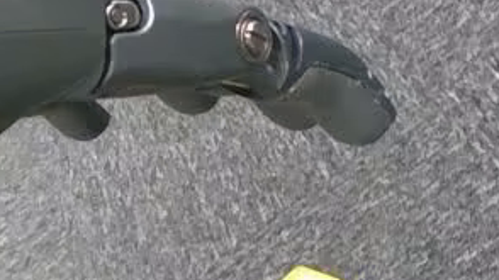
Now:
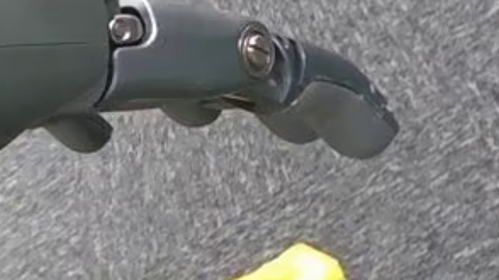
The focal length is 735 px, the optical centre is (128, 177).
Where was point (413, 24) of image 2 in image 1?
[386, 42]
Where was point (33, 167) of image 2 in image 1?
[22, 222]
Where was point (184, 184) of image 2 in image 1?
[176, 221]
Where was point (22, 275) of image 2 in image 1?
out of view
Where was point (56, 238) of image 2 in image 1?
out of view
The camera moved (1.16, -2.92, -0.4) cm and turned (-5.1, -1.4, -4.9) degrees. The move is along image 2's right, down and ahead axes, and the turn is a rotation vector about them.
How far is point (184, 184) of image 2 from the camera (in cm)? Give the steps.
Match in image 1: (176, 221)
Lens distortion: small
With the camera's turn undone = (176, 221) rotated by (5.1, 1.4, 4.9) degrees = (193, 160)
Shift in y = 160 - 184 = -24 px
Pixels from centre = 160 - 177 = -17 px
Depth = (focal length × move down - pixels from centre × move ahead) / shift = (735 × (-2.92) - (-17) × (-0.4)) / (-24) = (-2146.2 - 6.8) / (-24) = -2153 / (-24) = 89.7 cm
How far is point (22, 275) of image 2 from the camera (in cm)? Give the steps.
Match in image 1: out of view, so can't triangulate
Depth by eye ≈ 103.0 cm
